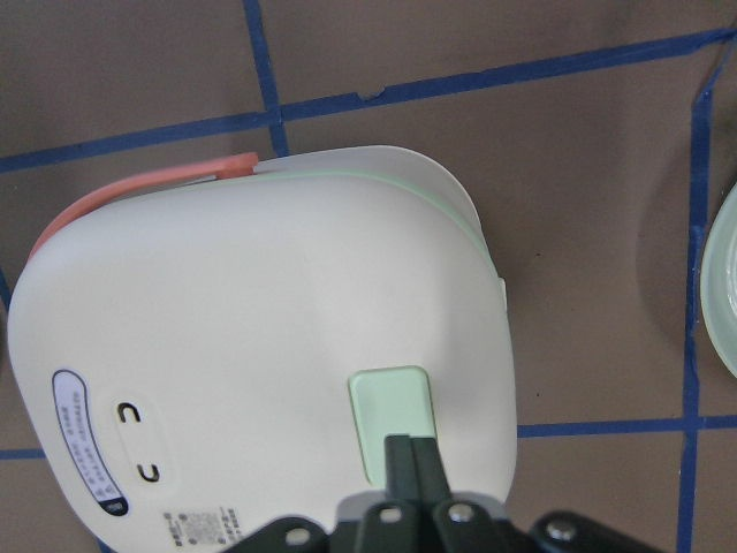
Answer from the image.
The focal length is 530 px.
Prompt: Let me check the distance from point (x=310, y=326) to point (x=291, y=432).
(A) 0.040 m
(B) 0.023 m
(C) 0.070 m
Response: A

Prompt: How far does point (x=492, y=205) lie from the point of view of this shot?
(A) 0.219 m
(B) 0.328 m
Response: B

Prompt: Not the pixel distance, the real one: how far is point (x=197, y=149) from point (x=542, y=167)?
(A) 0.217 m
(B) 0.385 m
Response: A

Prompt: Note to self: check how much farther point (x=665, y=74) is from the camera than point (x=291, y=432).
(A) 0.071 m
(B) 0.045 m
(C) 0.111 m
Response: C

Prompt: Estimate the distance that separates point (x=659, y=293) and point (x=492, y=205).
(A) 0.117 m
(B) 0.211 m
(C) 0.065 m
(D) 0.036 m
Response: A

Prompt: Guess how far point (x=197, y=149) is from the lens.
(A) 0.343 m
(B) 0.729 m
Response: A

